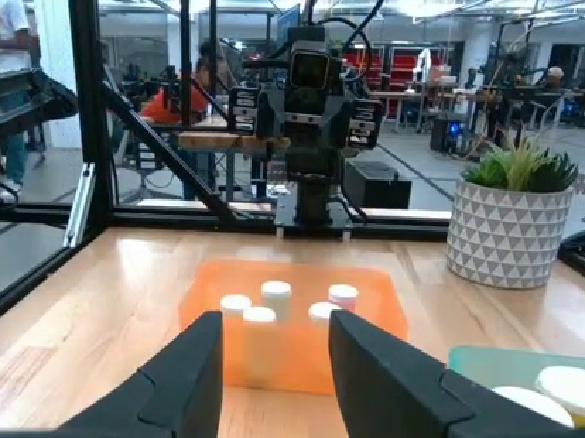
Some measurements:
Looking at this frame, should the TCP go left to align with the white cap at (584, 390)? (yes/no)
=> no
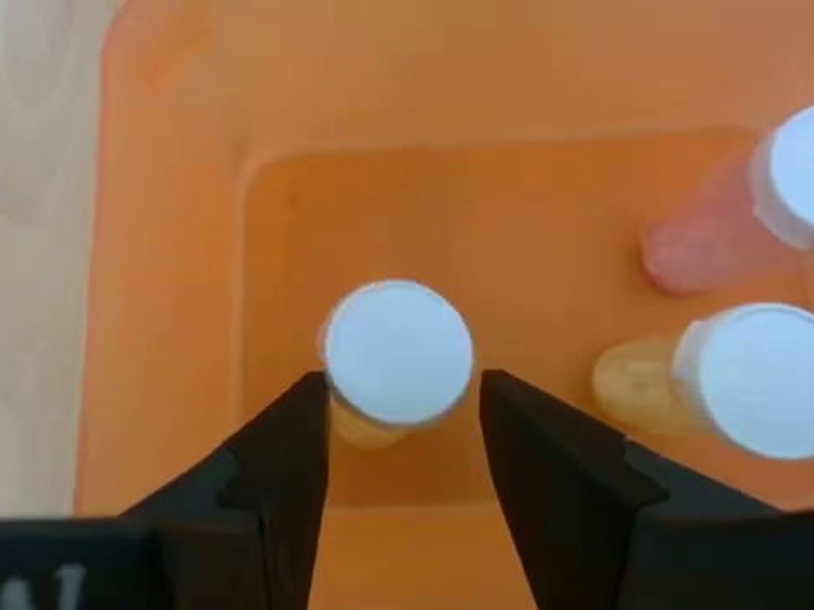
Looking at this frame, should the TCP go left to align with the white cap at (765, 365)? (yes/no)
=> no
